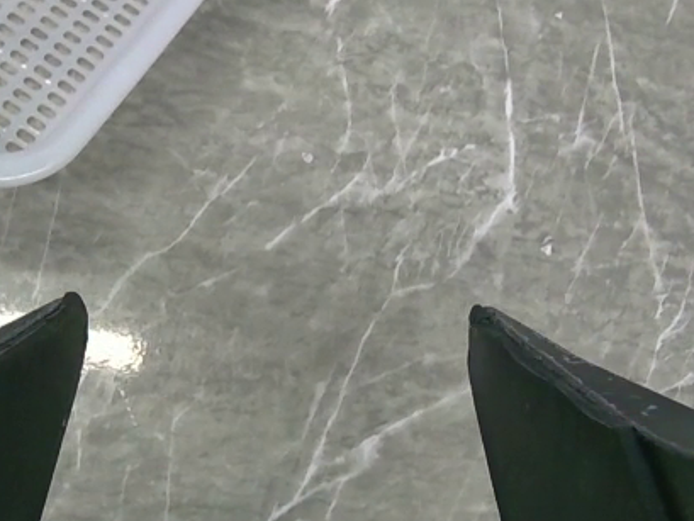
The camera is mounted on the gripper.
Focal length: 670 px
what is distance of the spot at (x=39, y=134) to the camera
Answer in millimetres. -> ~358 mm
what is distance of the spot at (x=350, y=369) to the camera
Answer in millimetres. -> ~395 mm
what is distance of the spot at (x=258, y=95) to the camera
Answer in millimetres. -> ~418 mm
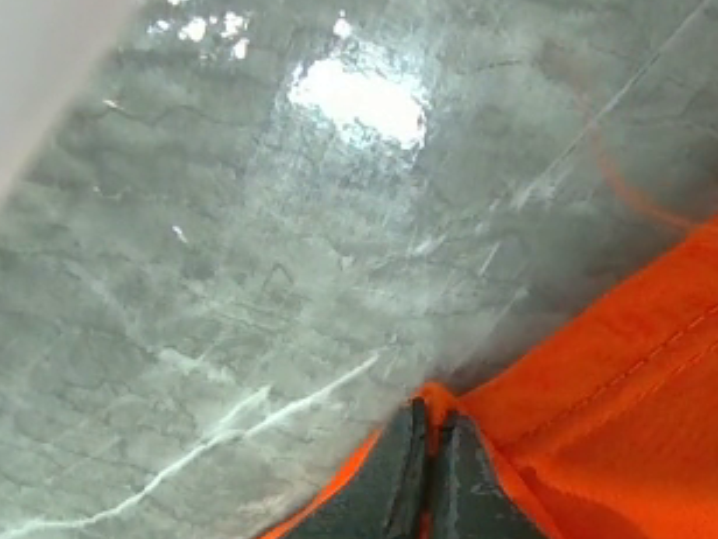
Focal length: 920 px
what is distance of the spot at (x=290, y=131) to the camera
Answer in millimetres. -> ~139 mm
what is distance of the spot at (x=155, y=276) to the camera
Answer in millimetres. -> ~158 mm
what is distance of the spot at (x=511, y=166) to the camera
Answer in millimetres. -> ~132 mm
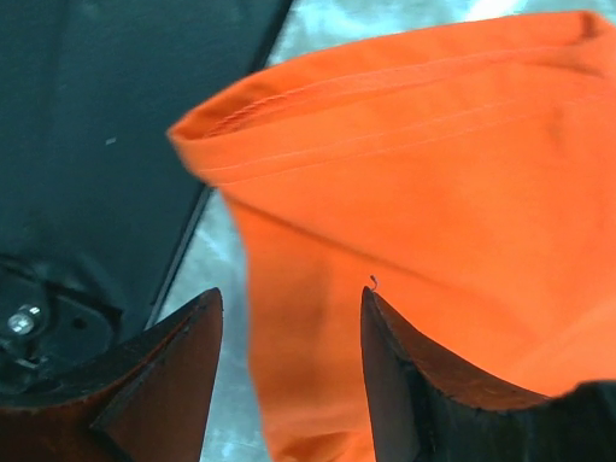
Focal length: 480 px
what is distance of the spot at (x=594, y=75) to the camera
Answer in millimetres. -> ~156 mm
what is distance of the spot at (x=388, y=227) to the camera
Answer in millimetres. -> ~180 mm
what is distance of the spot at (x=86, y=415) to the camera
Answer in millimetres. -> ~60 mm
